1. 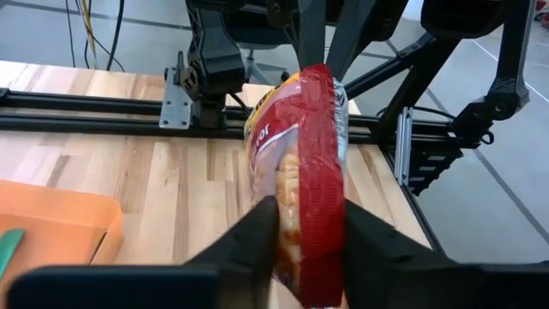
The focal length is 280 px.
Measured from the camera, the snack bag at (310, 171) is 8.7 centimetres away.
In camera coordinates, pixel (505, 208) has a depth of 175.0 centimetres.
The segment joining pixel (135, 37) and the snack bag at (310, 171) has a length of 269.3 centimetres.
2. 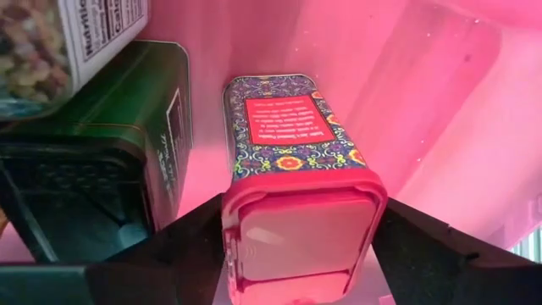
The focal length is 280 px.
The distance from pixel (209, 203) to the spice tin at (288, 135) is 3.5 centimetres.
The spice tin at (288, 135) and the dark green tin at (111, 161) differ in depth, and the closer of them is the dark green tin.
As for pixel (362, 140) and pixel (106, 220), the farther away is pixel (362, 140).
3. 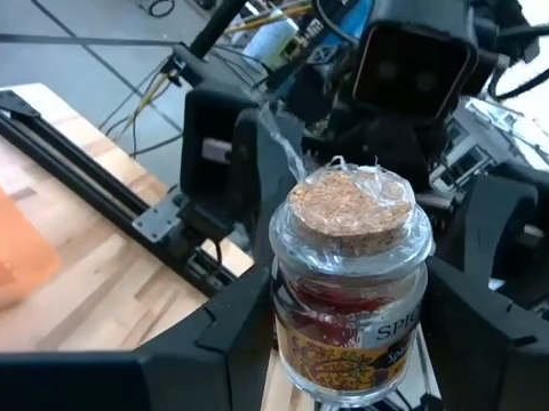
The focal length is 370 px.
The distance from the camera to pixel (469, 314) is 6.8 centimetres.
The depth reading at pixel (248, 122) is 15.7 centimetres.
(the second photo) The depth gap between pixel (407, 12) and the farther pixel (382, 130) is 3.9 centimetres.
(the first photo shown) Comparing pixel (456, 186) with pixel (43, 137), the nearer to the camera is pixel (43, 137).
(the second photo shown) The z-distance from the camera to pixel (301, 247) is 8.3 centimetres.
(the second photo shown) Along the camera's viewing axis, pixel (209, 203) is 9.3 centimetres out.
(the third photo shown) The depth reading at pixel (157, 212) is 69.2 centimetres.
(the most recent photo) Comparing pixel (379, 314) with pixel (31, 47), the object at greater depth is pixel (31, 47).
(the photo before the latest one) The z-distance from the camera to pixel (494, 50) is 14.1 centimetres.
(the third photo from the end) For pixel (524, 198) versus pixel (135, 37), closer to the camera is pixel (524, 198).
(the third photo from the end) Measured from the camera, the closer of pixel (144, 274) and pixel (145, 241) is pixel (144, 274).
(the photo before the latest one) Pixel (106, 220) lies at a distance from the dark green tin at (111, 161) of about 1.9 centimetres.
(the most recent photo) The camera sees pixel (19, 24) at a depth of 258.4 centimetres.
